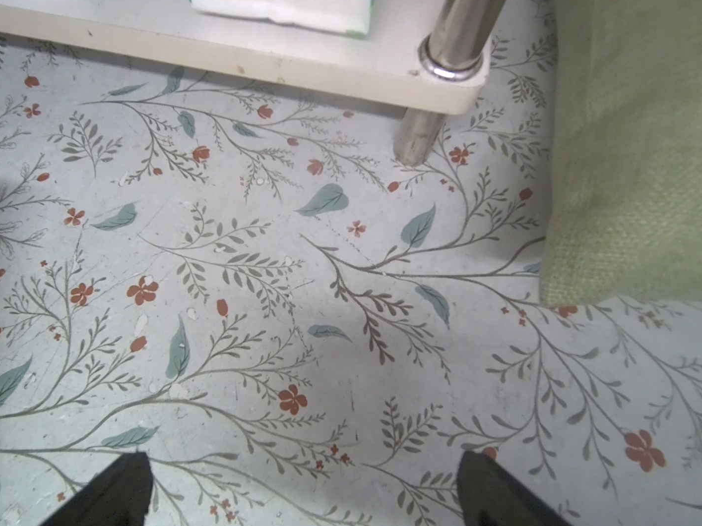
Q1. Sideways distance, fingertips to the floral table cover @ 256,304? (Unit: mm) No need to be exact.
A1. From here, 29 mm to the left.

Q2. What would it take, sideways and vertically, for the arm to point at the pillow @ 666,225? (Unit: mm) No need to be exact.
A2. I'd say 124 mm to the right and 54 mm up.

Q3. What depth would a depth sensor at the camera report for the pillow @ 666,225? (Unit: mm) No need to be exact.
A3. It's roughly 114 mm from the lens.

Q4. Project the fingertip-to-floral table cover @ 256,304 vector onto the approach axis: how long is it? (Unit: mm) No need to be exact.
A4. That'd be 108 mm.

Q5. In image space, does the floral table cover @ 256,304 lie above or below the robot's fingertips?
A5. In the 2D image, the floral table cover @ 256,304 is above the robot's fingertips.

